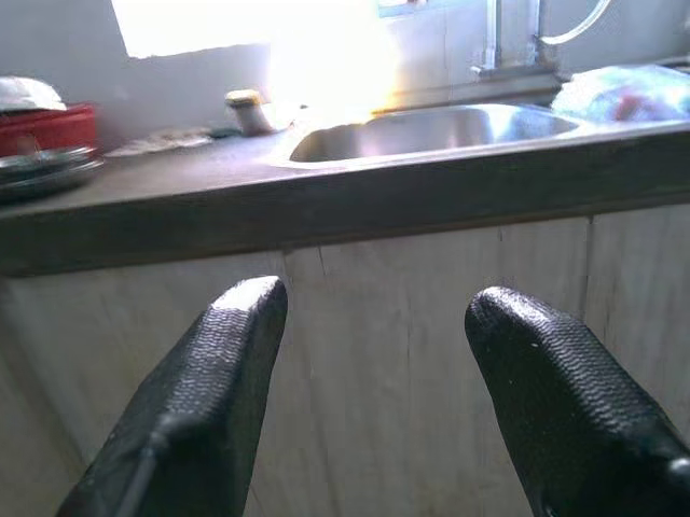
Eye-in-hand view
Question: Find the depth of point (x=435, y=291). [cm]
Answer: 56.5

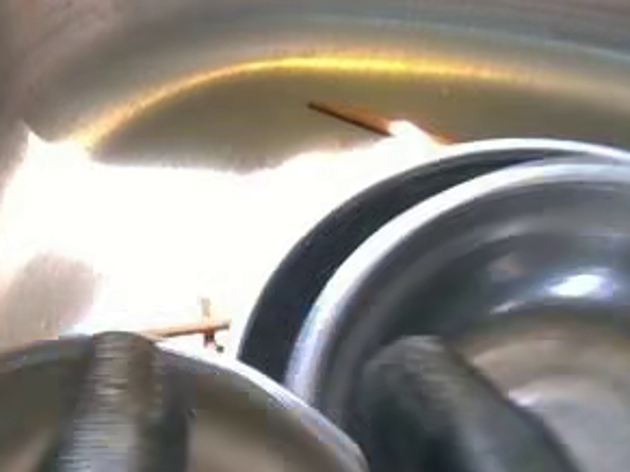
Question: Find the depth of point (x=182, y=312). [cm]
Answer: 33.0

